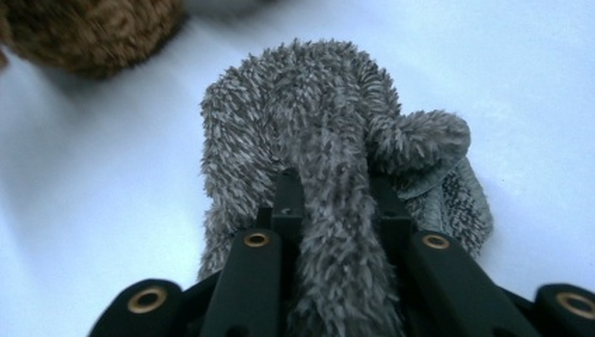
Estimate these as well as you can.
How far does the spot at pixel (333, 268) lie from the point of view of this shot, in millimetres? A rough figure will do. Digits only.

64

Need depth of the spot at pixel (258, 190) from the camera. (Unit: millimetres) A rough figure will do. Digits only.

94

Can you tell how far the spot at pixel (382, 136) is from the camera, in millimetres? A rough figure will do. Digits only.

91

